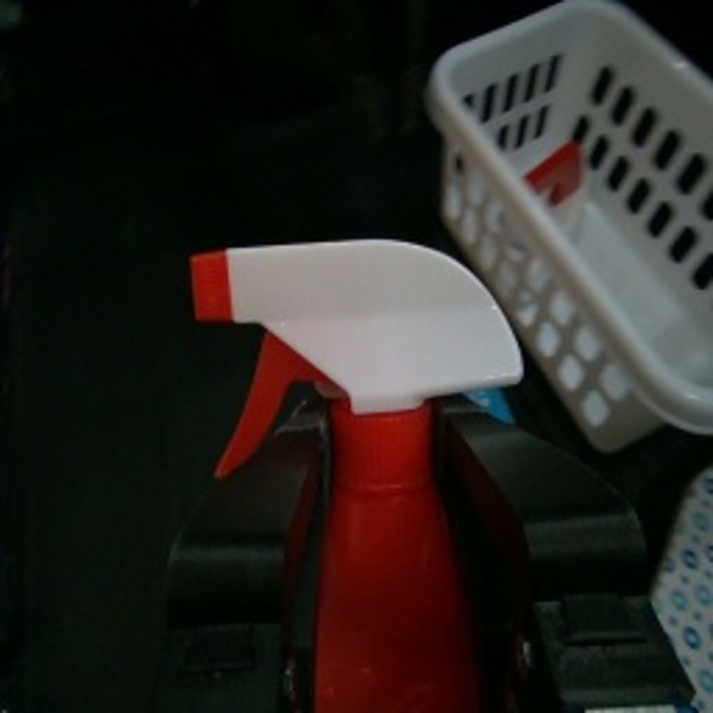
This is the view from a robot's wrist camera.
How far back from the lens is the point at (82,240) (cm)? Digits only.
39
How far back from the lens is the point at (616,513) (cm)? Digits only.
7
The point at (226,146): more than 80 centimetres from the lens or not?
no
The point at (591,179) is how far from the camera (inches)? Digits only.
16
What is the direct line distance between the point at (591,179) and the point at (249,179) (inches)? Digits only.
13
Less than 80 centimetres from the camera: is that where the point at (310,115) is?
yes
